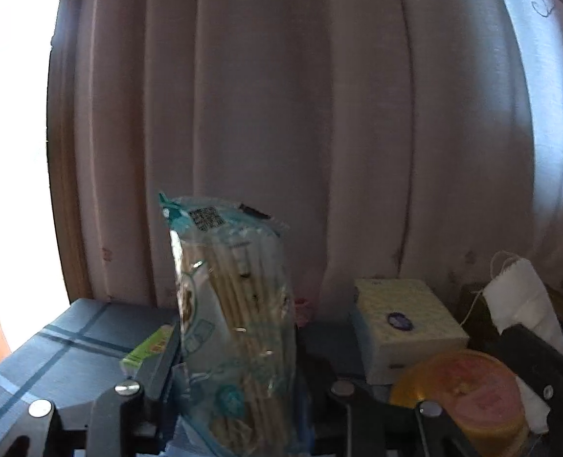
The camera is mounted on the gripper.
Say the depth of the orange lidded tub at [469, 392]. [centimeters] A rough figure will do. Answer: 15 cm
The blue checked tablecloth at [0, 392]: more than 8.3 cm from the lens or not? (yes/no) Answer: yes
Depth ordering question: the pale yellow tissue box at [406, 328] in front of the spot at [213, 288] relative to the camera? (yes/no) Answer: no
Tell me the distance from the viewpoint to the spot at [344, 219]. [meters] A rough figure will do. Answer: 0.31 m
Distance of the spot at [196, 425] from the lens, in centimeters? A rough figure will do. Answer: 8 cm
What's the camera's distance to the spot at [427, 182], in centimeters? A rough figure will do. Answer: 30 cm
